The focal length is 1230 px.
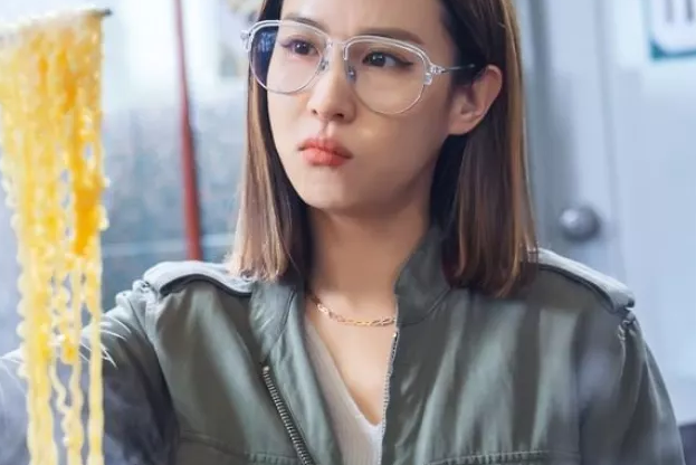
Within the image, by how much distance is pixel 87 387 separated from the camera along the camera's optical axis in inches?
58.7

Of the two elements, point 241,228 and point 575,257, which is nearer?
point 241,228

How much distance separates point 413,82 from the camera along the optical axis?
1.48 metres

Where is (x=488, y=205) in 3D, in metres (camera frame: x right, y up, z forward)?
(0.19, 0.04, 1.63)

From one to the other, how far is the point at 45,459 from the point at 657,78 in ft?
7.80

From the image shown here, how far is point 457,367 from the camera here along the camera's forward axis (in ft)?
4.96

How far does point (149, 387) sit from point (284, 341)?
179mm

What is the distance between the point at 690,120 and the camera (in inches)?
123

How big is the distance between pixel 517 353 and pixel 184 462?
17.0 inches

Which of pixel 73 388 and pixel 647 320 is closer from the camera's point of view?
pixel 73 388

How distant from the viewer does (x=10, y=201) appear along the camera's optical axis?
117 cm

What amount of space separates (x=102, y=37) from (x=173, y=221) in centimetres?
214

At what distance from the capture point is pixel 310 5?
1.49 meters

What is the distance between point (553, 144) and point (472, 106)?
5.41ft

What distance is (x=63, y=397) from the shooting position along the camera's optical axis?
45.8 inches

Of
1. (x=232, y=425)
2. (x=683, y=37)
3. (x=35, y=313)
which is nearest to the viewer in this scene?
(x=35, y=313)

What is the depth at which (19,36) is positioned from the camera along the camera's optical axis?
3.81 feet

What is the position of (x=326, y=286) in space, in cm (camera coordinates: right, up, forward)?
(-3, -7, 162)

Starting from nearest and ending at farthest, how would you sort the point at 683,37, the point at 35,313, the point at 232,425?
the point at 35,313 → the point at 232,425 → the point at 683,37

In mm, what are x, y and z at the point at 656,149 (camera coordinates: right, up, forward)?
(782, 212, 3152)

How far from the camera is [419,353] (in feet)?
4.96

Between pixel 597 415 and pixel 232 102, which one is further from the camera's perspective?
pixel 232 102

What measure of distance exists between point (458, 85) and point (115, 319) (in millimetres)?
529
